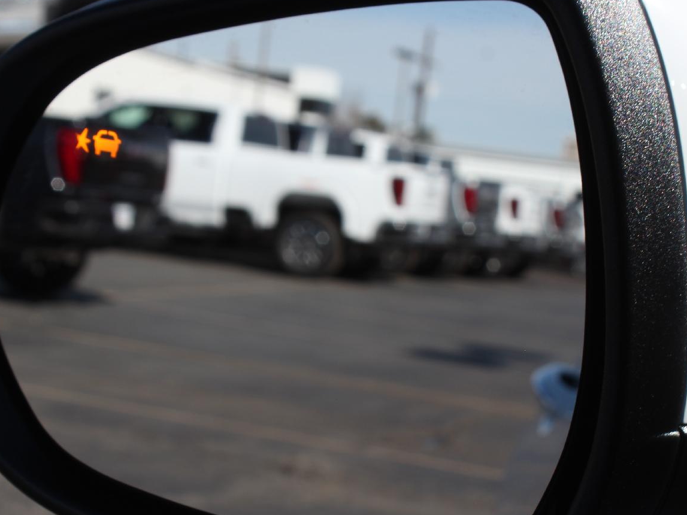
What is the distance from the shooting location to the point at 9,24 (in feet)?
29.5

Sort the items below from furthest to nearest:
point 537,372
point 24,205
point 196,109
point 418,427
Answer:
point 418,427 > point 196,109 > point 537,372 > point 24,205

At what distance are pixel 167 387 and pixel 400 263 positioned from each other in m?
2.81

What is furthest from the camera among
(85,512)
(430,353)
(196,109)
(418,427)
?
(430,353)

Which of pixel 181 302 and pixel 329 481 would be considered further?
pixel 181 302

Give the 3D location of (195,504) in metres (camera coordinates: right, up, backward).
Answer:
(-0.47, -0.78, -4.05)

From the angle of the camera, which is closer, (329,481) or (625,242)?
(625,242)

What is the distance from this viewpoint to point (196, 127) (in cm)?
358

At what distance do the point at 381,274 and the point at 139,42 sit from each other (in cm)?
852

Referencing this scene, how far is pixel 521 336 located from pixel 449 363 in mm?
1405

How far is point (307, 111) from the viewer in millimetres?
2521

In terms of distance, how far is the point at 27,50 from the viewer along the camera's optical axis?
1.43m

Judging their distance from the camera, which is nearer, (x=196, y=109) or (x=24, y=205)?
(x=24, y=205)

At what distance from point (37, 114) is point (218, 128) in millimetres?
2397

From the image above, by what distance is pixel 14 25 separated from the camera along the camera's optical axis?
9.00 metres

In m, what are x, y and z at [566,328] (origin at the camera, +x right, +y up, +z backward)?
(1.50, -0.48, -8.69)

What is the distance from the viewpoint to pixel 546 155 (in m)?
1.34

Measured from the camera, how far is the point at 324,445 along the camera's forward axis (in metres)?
5.12

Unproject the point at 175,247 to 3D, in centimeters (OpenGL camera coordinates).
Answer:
(-108, 6, -827)

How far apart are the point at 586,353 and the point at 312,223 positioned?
599cm

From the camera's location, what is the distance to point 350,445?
5166 mm

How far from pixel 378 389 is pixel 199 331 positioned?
56.1 inches

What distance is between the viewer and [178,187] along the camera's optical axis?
5048 mm
